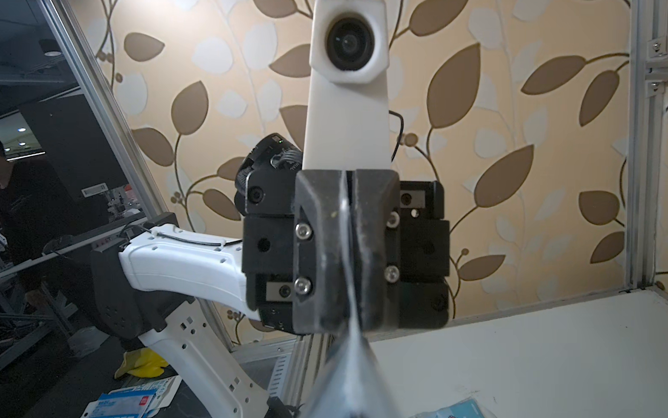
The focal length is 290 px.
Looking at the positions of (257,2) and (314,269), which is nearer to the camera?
(314,269)

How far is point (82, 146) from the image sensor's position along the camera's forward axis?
0.755 metres

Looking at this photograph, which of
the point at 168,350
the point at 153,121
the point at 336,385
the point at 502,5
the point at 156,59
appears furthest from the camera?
the point at 153,121

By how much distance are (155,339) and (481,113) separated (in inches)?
25.55

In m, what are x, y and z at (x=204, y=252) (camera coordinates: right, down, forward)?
(-0.133, 0.041, 0.302)

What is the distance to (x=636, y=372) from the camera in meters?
0.460

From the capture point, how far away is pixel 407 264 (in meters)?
0.137

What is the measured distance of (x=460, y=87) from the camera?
0.552 meters

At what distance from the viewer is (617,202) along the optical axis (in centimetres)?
59.9

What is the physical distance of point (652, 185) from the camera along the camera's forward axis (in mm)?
558

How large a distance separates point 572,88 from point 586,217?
0.878ft

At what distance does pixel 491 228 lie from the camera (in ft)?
2.118

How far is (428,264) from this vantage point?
137mm

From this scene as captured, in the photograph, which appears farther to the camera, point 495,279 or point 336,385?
point 495,279

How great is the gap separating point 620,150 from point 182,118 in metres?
0.930

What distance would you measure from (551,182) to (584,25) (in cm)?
27.9

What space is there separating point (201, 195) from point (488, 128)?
66.0cm

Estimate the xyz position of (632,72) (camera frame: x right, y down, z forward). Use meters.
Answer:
(0.564, -0.242, 0.513)

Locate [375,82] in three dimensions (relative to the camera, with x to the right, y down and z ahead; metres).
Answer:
(0.023, -0.063, 0.150)

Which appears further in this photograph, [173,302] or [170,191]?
[170,191]

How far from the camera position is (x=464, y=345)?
61.2cm

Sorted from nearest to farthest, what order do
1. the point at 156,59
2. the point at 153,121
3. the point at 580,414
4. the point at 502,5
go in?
the point at 580,414, the point at 502,5, the point at 156,59, the point at 153,121

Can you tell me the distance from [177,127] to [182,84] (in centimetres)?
8.9
